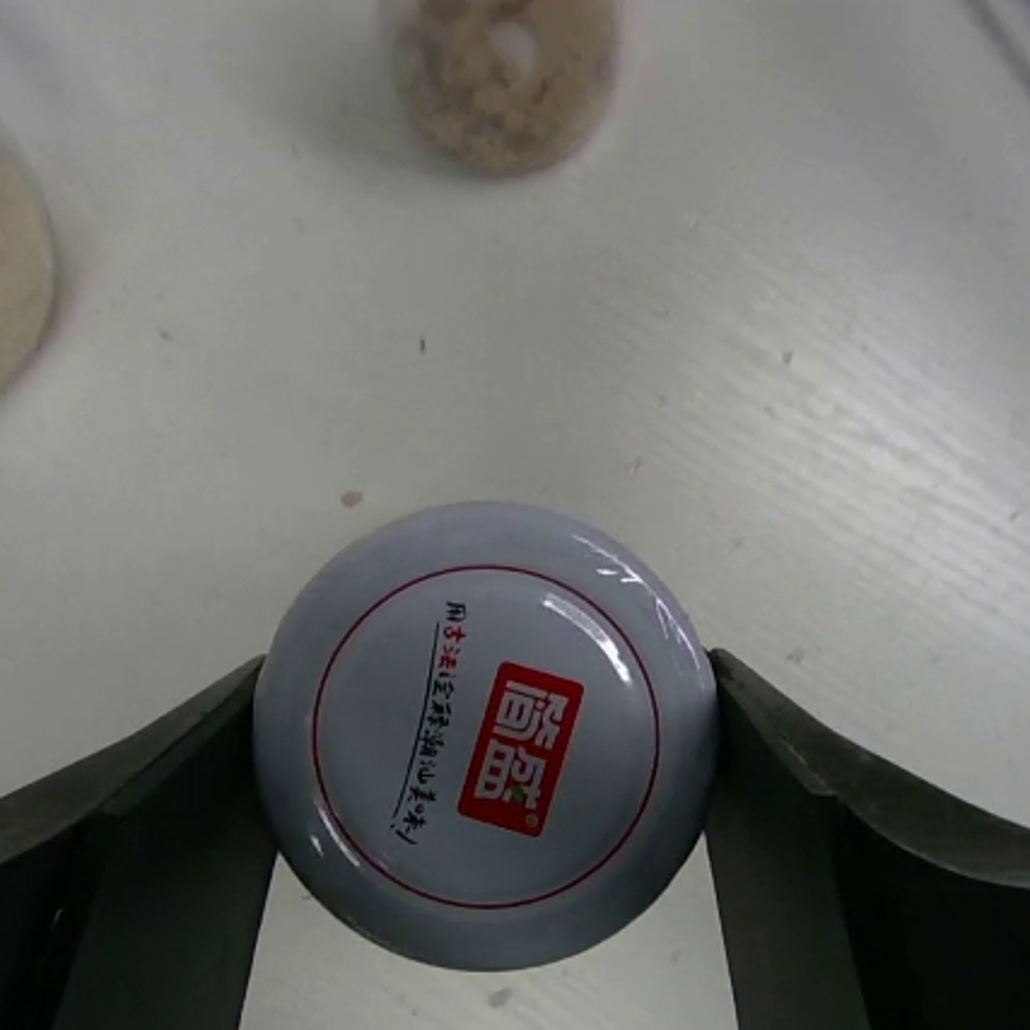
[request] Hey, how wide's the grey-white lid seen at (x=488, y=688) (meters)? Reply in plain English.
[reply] My estimate is 0.059 m.
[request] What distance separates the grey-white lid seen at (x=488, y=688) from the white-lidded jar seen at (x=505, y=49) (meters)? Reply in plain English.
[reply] ~0.199 m
